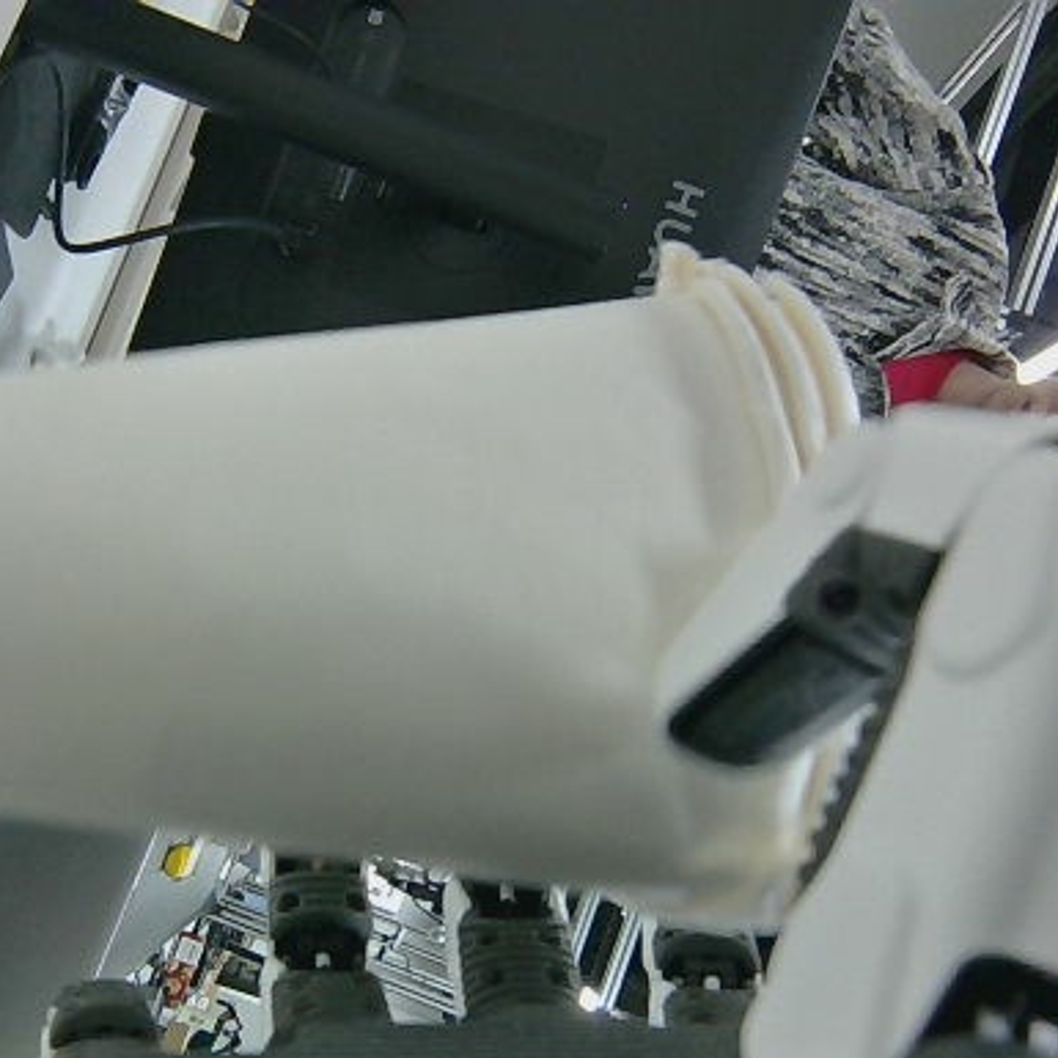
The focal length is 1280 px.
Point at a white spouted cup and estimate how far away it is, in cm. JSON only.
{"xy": [336, 605], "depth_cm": 17.6}
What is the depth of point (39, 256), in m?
0.721
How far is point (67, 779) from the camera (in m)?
0.196
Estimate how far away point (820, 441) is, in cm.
17.6
